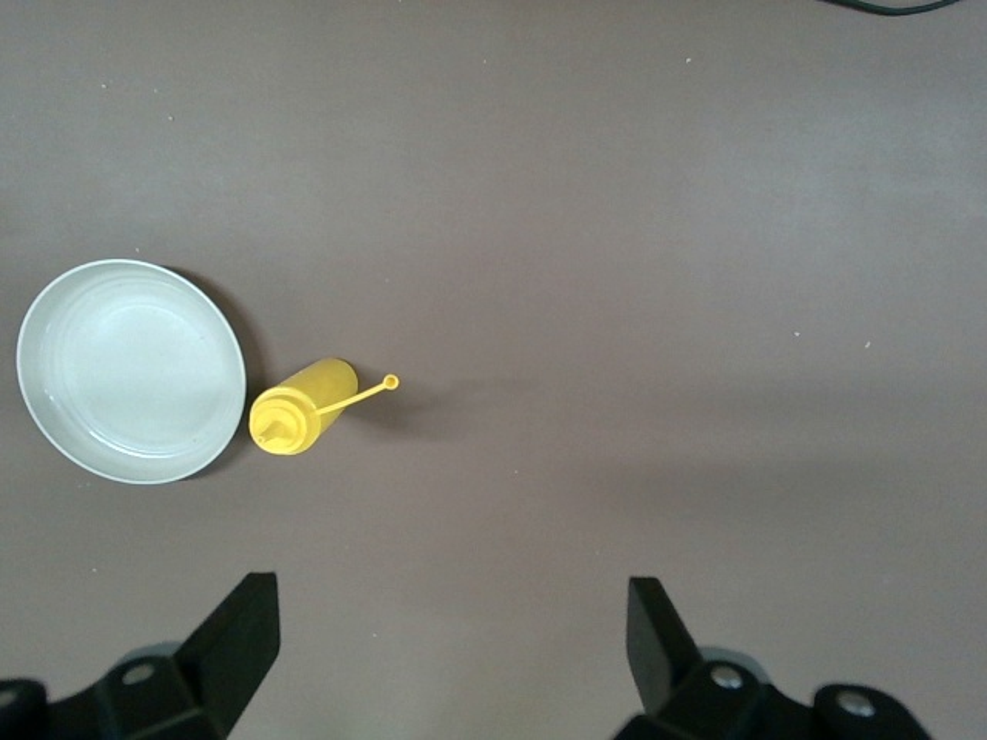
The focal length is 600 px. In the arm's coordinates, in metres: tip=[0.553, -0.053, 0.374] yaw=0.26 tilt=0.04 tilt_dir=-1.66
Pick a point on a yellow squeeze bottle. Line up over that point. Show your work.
Yellow squeeze bottle: pixel (293, 412)
Going straight down, the gripper lands at: (487, 374)
Gap right in the picture: about -0.125 m
Gap up in the picture: about -0.001 m
Picture right, in the arm's axes = (cos(yaw), sin(yaw)) = (cos(0.26), sin(0.26)) = (0.966, 0.257)
Picture up, in the arm's axes = (-sin(yaw), cos(yaw)) = (-0.257, 0.966)
Move = gap right * picture right + gap up * picture up = -0.125 * (0.966, 0.257) + (-0.001) * (-0.257, 0.966) = (-0.120, -0.033) m
Target = tip + move = (0.553, -0.053) + (-0.120, -0.033) = (0.433, -0.086) m
Distance to move = sqrt((-0.120)^2 + (-0.033)^2) = 0.124 m
Lined up before the move (within 0.02 m)? 0.124 >= 0.02, so no
